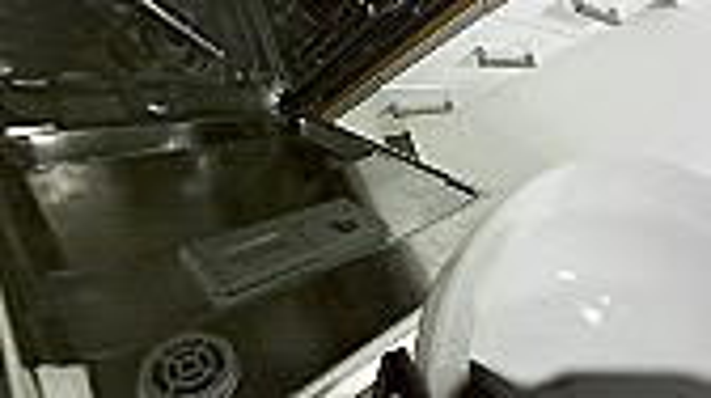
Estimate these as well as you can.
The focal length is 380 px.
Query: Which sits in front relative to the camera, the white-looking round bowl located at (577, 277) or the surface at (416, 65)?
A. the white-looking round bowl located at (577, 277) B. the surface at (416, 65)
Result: A.
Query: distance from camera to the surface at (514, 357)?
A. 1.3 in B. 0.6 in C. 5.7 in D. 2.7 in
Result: C.
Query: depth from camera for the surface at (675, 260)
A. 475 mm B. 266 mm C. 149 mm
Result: C.
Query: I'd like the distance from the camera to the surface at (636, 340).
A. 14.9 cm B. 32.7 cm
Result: A.
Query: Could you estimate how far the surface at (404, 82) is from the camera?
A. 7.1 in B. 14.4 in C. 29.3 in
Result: C.
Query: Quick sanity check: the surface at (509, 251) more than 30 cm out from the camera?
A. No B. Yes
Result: A.
